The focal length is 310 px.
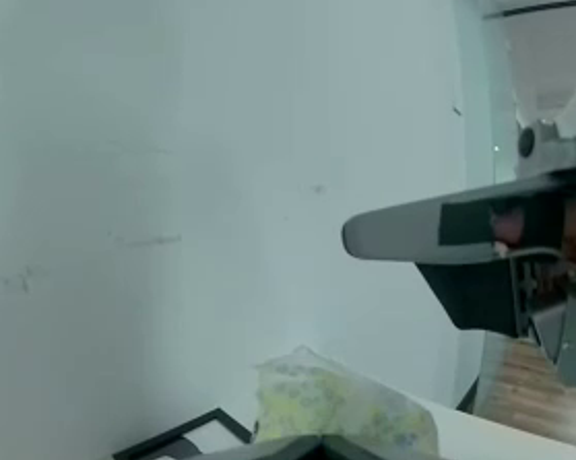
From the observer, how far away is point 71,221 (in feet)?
0.91

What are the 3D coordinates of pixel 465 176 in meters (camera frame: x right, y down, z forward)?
(0.623, -0.209, 1.018)

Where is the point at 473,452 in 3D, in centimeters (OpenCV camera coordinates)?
(20.9, 24.5, 25.6)

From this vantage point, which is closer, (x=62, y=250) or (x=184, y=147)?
(x=62, y=250)

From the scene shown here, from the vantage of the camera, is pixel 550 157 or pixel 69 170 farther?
pixel 69 170

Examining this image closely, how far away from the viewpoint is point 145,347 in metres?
0.33

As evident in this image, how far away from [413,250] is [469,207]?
0.102ft

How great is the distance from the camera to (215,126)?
1.284 feet

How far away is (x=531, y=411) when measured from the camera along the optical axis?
1.18 metres

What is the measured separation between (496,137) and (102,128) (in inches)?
61.50

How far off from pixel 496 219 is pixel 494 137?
1.54 meters

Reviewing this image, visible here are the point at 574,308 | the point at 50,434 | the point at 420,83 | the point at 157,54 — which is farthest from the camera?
the point at 420,83

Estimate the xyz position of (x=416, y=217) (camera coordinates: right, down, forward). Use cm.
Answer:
(5.6, -0.7, 13.1)

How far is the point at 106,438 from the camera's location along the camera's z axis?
0.925 ft

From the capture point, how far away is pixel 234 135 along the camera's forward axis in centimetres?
40.9

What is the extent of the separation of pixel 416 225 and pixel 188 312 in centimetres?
31.0

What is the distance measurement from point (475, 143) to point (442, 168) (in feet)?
1.31

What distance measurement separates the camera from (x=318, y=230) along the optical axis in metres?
0.52

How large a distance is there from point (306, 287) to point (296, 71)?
13.60 inches

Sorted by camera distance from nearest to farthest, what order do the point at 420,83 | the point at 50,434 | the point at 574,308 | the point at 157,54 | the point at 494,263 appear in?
1. the point at 574,308
2. the point at 494,263
3. the point at 50,434
4. the point at 157,54
5. the point at 420,83

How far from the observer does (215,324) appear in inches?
15.23

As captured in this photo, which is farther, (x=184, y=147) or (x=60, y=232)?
(x=184, y=147)

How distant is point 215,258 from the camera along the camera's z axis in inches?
15.38
